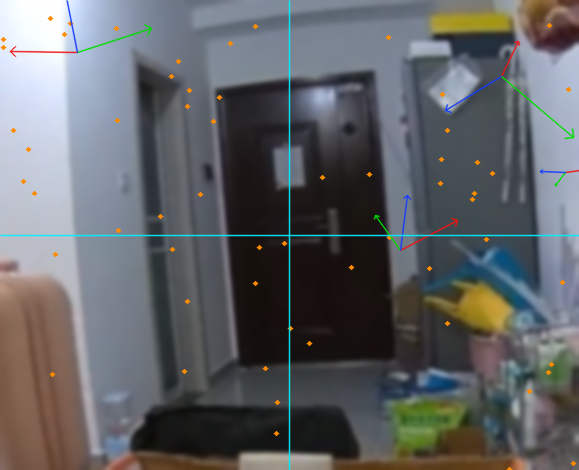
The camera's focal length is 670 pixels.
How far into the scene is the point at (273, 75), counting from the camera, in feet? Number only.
16.3
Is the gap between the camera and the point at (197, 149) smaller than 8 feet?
no
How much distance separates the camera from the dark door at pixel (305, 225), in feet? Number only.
16.3
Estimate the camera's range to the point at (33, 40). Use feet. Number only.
9.4
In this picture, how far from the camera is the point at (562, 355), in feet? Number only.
6.1
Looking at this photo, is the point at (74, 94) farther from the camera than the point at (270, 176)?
no
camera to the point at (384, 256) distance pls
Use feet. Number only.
15.9
